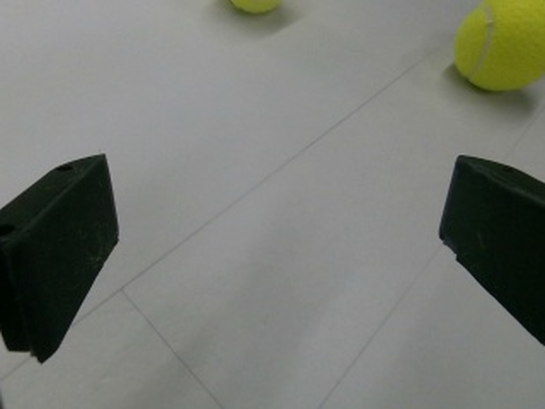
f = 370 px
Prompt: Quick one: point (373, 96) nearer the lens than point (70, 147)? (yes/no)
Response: No

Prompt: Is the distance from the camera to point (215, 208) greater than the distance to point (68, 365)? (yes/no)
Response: Yes

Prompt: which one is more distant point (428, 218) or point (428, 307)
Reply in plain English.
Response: It would be point (428, 218).

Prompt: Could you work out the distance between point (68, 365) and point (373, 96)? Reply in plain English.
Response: Around 23.9 cm.

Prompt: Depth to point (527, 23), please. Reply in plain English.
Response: 23.7 cm or so.

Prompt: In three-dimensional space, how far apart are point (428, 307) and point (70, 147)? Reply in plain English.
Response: approx 20.1 cm

